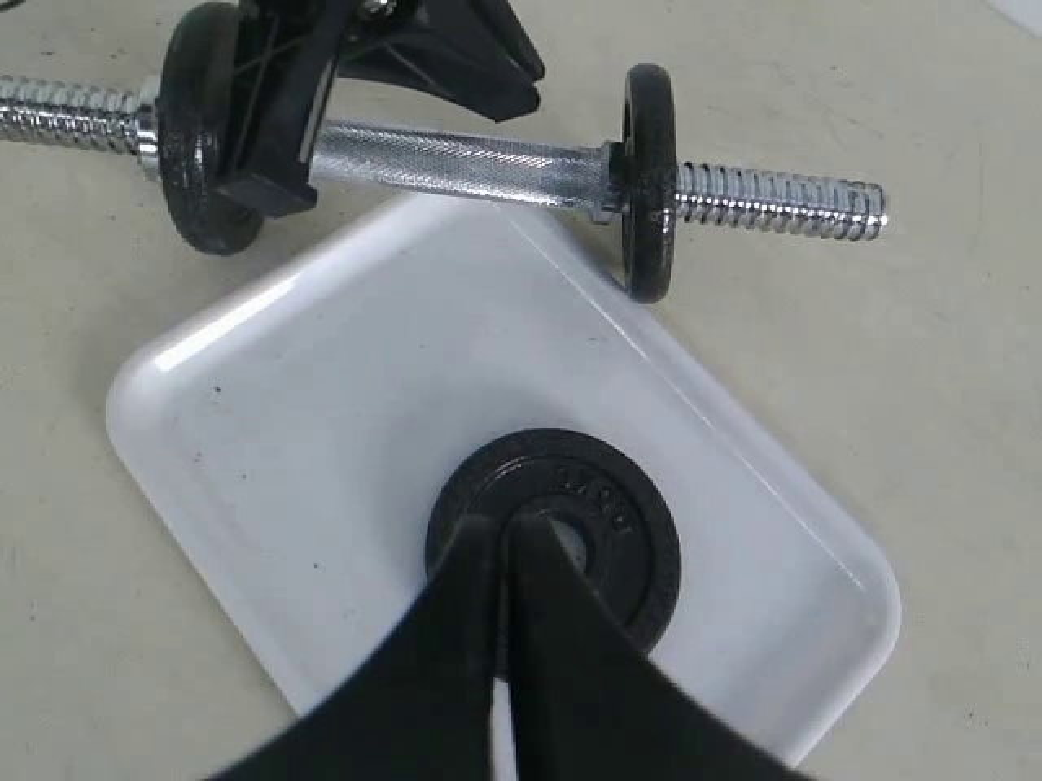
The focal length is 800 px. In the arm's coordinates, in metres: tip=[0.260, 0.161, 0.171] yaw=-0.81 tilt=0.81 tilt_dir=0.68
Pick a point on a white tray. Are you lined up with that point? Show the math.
White tray: pixel (326, 425)
Spot straight below the gripper: (459, 666)
Error right in the image ≈ -0.054 m
Error up in the image ≈ 0.085 m
Image right, in the arm's axes = (cos(yaw), sin(yaw)) = (cos(-0.81), sin(-0.81)) = (0.689, -0.724)
Image up, in the arm's axes = (-sin(yaw), cos(yaw)) = (0.724, 0.689)
Move = error right × image right + error up × image up = -0.054 × (0.689, -0.724) + 0.085 × (0.724, 0.689) = (0.024, 0.098) m
Goal = tip + move = (0.260, 0.161) + (0.024, 0.098) = (0.284, 0.259) m
Length of the move = √(0.024² + 0.098²) = 0.101 m
Lined up (within 0.02 m)? 0.101 ≥ 0.02, so no
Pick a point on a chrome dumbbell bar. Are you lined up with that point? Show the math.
Chrome dumbbell bar: pixel (456, 160)
Spot straight below the gripper: (459, 666)
Error right in the image ≈ -0.011 m
Error up in the image ≈ 0.171 m
Image right, in the arm's axes = (cos(yaw), sin(yaw)) = (cos(-0.81), sin(-0.81)) = (0.689, -0.724)
Image up, in the arm's axes = (-sin(yaw), cos(yaw)) = (0.724, 0.689)
Move = error right × image right + error up × image up = -0.011 × (0.689, -0.724) + 0.171 × (0.724, 0.689) = (0.116, 0.126) m
Goal = tip + move = (0.260, 0.161) + (0.116, 0.126) = (0.376, 0.287) m
Length of the move = √(0.116² + 0.126²) = 0.171 m
Lined up (within 0.02 m)? 0.171 ≥ 0.02, so no
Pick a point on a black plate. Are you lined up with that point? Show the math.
Black plate: pixel (635, 545)
Spot straight below the gripper: (459, 666)
Error right in the image ≈ 0.061 m
Error up in the image ≈ 0.041 m
Image right, in the arm's axes = (cos(yaw), sin(yaw)) = (cos(-0.81), sin(-0.81)) = (0.689, -0.724)
Image up, in the arm's axes = (-sin(yaw), cos(yaw)) = (0.724, 0.689)
Move = error right × image right + error up × image up = 0.061 × (0.689, -0.724) + 0.041 × (0.724, 0.689) = (0.072, -0.016) m
Goal = tip + move = (0.260, 0.161) + (0.072, -0.016) = (0.332, 0.145) m
Length of the move = √(0.072² + (-0.016)²) = 0.074 m
Lined up (within 0.02 m)? 0.074 ≥ 0.02, so no
